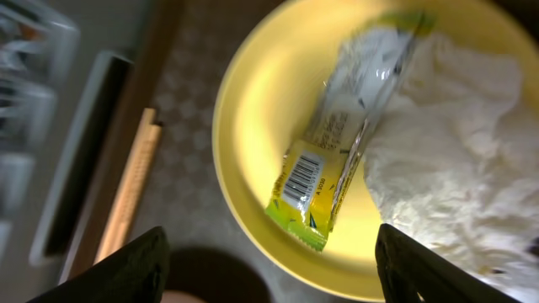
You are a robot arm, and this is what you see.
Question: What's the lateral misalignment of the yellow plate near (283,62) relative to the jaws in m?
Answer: right by 0.010 metres

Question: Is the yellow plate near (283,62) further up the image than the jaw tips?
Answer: yes

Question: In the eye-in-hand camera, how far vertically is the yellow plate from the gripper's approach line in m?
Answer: up by 0.049 metres

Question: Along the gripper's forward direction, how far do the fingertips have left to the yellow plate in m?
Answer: 0.115 metres

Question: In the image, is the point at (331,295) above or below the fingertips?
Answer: below

